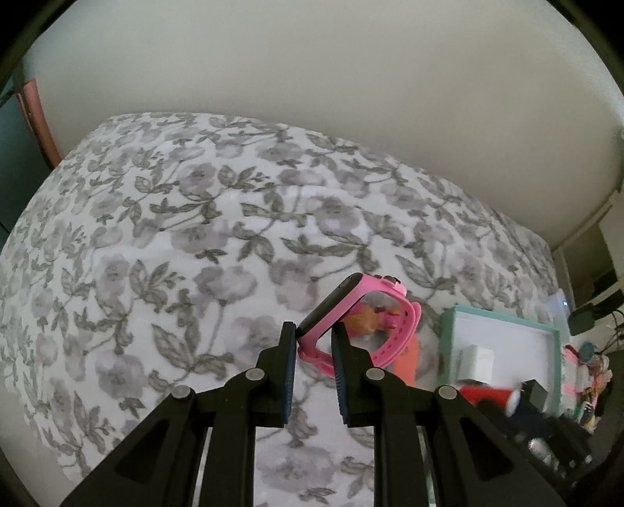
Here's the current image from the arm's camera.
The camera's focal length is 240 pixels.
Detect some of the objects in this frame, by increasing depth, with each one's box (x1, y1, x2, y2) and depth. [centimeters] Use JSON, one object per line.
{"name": "white plastic box", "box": [457, 344, 495, 385], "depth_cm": 20.7}
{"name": "orange plastic object", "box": [392, 333, 419, 386], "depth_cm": 20.8}

